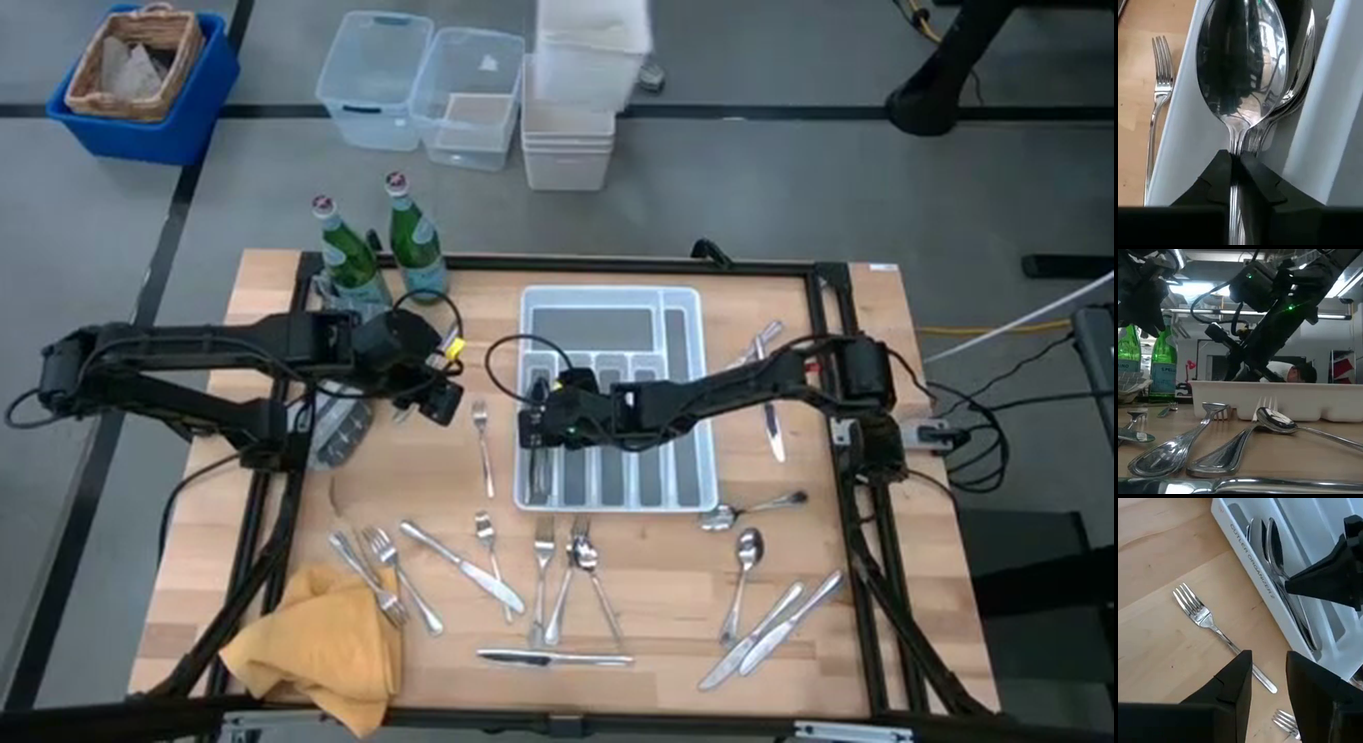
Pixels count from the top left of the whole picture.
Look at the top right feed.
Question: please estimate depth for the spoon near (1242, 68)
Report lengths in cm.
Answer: It's roughly 9.8 cm from the lens.

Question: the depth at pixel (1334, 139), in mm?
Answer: Maybe 107 mm.

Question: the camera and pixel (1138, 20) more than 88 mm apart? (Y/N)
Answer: Y.

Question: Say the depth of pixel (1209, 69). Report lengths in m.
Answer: The camera is 0.101 m from pixel (1209, 69).

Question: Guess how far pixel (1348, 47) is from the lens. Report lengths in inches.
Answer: Maybe 3.8 in.

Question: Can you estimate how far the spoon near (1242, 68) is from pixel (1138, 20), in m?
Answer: I get 0.171 m.

